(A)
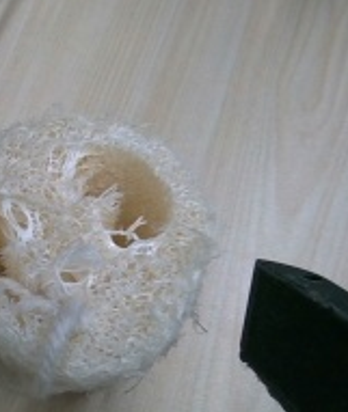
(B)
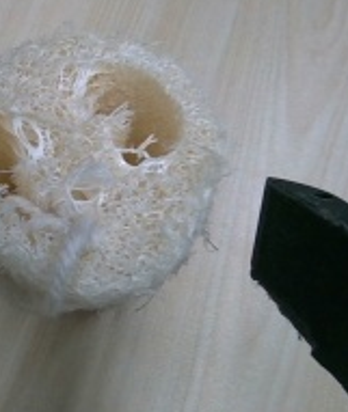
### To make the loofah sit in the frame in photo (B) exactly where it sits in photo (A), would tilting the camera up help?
yes

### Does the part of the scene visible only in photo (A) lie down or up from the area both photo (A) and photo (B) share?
up

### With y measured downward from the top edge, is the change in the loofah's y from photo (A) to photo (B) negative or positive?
negative

